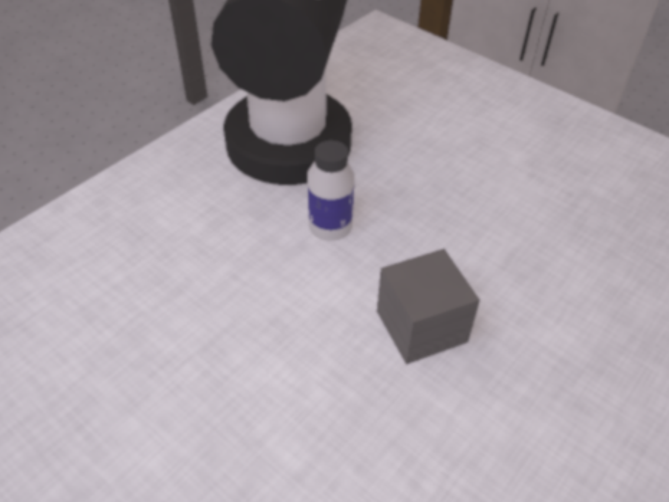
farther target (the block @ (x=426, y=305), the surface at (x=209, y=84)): the surface at (x=209, y=84)
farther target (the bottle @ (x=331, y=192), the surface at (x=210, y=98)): the surface at (x=210, y=98)
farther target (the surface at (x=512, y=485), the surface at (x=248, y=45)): the surface at (x=248, y=45)
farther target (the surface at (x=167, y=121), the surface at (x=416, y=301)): the surface at (x=167, y=121)
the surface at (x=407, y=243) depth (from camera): 65.9 cm
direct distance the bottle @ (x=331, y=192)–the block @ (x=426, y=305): 14.6 cm
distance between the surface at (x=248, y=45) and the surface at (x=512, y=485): 42.8 cm
